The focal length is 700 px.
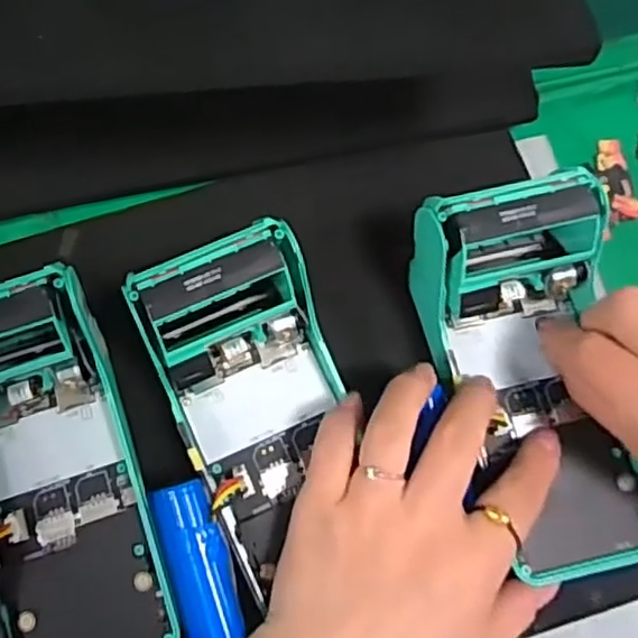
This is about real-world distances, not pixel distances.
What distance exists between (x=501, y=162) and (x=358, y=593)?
9.04 inches

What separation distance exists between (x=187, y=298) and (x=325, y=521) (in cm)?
10.4

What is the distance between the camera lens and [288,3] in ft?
0.942

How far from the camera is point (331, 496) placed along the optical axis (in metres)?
0.297

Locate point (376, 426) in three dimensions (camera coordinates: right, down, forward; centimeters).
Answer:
(2.0, 4.2, 30.3)

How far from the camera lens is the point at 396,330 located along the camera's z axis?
360 mm

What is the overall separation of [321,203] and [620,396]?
15.9cm

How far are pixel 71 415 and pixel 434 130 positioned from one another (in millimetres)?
223

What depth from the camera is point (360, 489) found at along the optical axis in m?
0.296

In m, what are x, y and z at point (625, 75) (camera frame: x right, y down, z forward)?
(0.163, -0.137, 0.410)

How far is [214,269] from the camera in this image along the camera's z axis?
28.6 cm

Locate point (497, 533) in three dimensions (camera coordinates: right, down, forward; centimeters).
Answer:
(6.5, 8.1, 30.2)

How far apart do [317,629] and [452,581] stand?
5.4 centimetres

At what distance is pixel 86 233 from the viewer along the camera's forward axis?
34.6cm

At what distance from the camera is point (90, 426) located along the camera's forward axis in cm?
32.1

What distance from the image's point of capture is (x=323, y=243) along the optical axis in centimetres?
36.3

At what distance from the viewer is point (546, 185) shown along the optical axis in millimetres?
319
